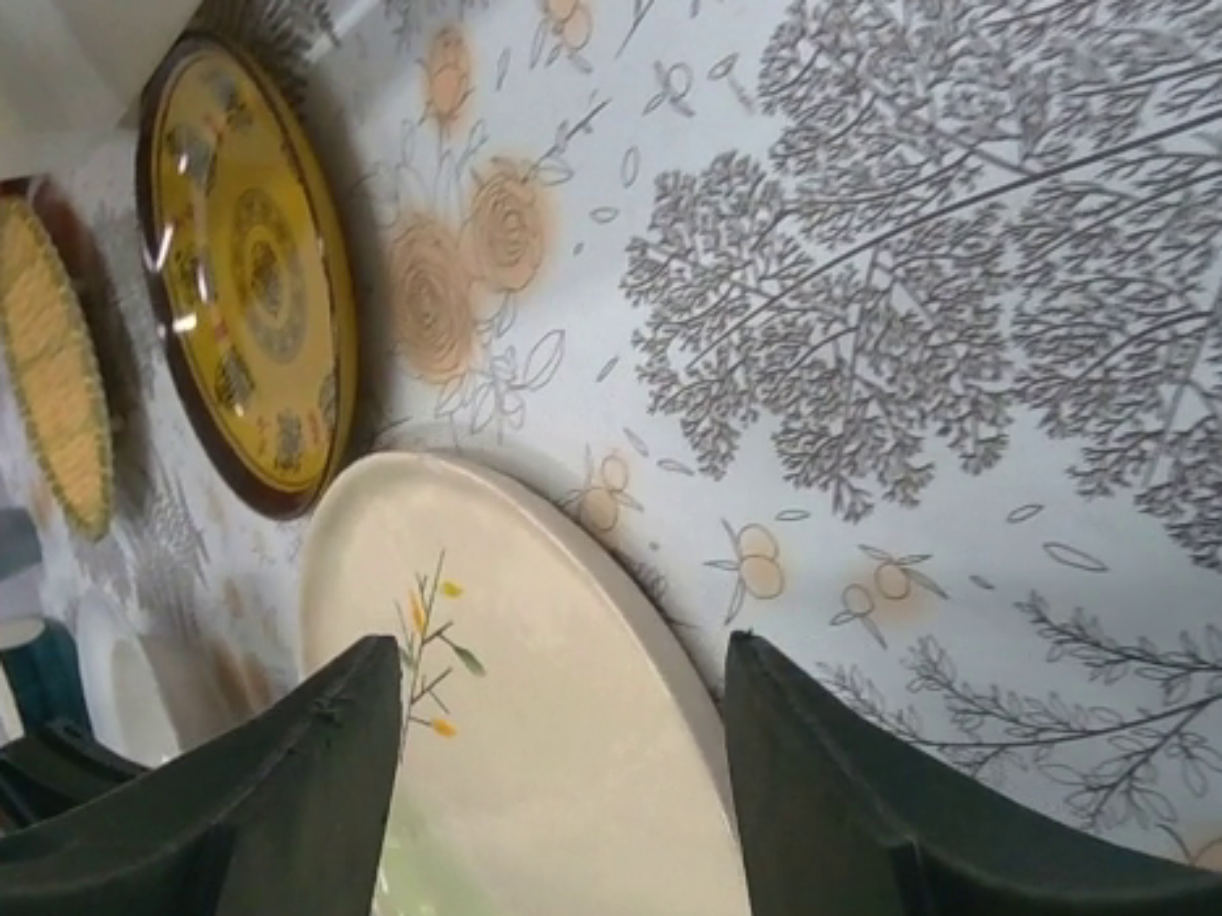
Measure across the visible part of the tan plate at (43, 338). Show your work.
Real size ~ 17.6 cm
Opposite edges: (10, 198), (95, 538)
Size in pixels = sqrt((95 - 10)**2 + (538 - 198)**2) = 350 px
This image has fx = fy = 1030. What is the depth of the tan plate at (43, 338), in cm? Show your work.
Distance = focal length * real size / size in pixels = 1030 * 17.6 / 350 = 51.8 cm
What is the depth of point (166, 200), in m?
0.36
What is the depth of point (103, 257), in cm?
47.8
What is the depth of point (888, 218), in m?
0.16
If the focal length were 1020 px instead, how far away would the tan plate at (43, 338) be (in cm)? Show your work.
Distance = focal length * real size / size in pixels = 1020 * 17.6 / 350 = 51.3 cm
